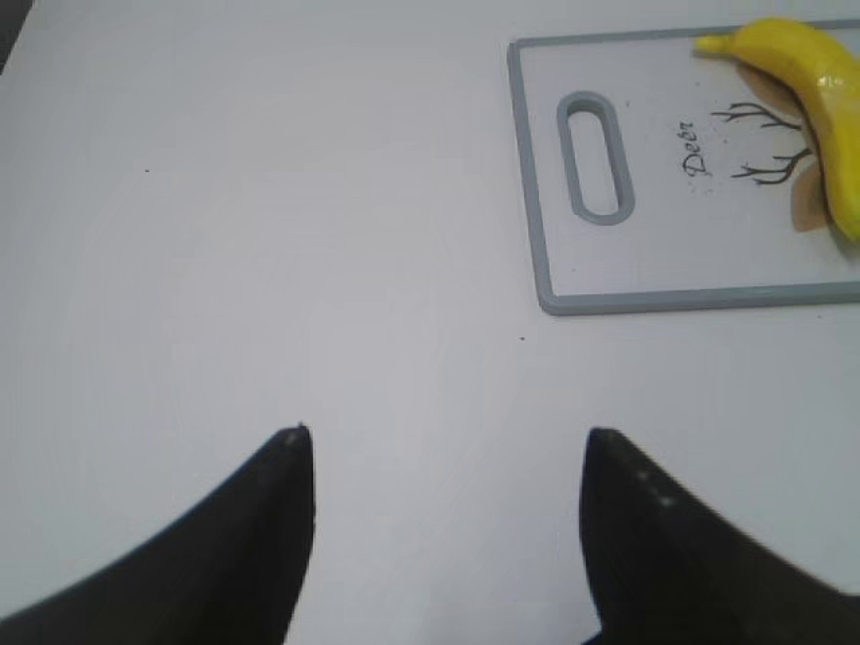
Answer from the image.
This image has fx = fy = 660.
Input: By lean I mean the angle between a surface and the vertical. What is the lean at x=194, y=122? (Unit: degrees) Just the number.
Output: 90
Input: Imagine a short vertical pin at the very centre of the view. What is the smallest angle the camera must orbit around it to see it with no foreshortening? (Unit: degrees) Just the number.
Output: 63
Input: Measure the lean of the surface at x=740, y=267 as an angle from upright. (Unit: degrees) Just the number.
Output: 89
